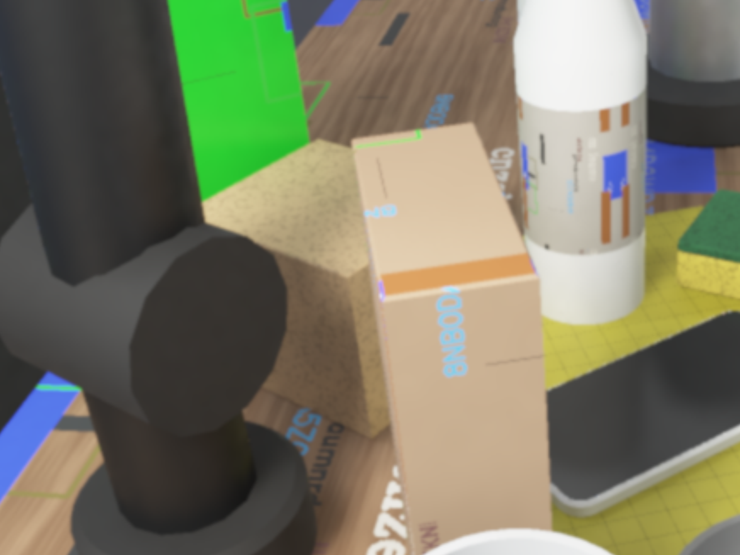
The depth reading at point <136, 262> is 36.2 cm.
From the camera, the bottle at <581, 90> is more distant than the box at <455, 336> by 21.8 cm.
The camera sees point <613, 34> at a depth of 48.9 cm.
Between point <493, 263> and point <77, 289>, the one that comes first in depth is point <493, 263>.
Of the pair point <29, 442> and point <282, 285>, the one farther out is point <29, 442>.
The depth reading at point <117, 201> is 35.4 cm.
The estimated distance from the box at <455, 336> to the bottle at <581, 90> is 25.0 cm.
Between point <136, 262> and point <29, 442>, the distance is 21.1 cm.
